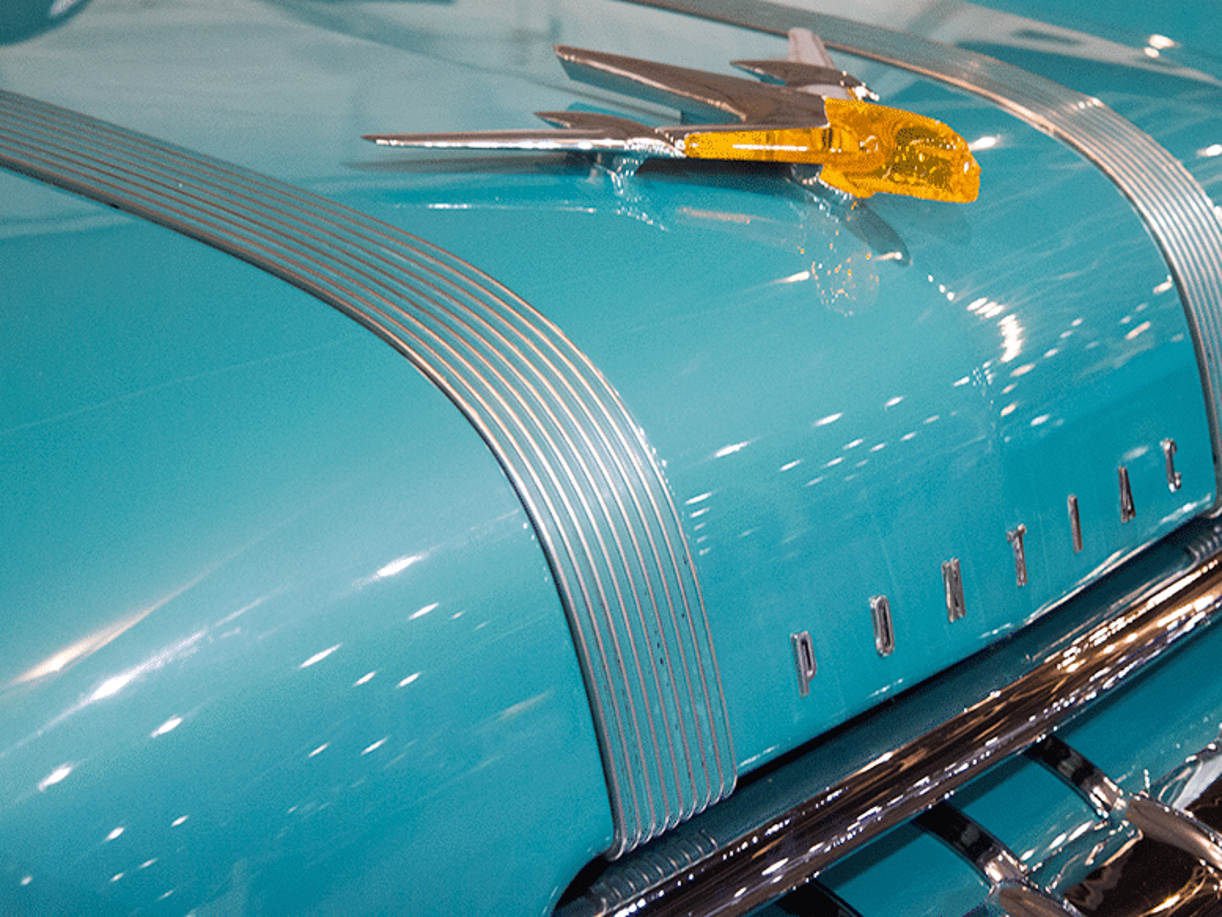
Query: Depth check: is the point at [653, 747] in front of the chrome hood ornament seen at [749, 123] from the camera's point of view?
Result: Yes
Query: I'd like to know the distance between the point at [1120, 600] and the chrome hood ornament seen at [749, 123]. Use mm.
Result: 370 millimetres
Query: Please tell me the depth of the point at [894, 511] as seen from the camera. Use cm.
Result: 119.2 centimetres
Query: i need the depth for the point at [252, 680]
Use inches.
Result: 40.3 inches
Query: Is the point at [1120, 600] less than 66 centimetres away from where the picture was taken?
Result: No
